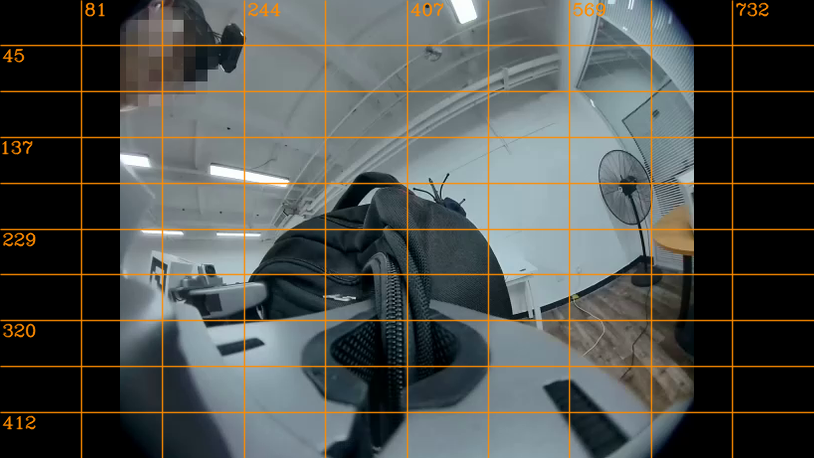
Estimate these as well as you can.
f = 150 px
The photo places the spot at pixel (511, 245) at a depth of 5.2 feet.
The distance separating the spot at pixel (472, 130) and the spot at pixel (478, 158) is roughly 1.5 feet.
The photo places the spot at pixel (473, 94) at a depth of 4.4 feet.
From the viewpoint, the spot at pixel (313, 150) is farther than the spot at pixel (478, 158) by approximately 1.9 feet.
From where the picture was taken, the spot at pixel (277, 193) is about 8.7 feet away.
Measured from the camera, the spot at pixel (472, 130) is 5.9 feet away.
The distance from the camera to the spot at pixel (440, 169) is 6.7 feet.
